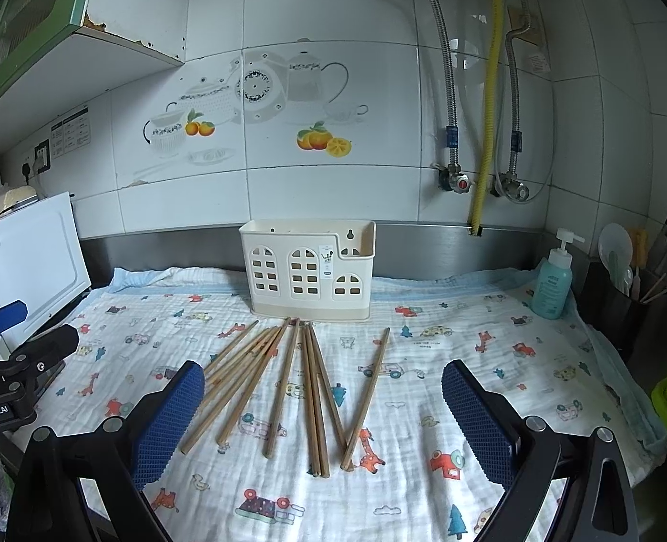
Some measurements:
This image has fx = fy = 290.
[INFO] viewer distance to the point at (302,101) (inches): 18.6
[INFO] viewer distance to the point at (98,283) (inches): 23.2
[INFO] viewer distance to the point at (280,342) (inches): 15.7
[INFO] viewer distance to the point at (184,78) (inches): 17.2
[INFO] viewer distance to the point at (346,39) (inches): 16.5
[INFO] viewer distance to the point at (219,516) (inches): 6.6
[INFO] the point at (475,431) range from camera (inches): 3.1
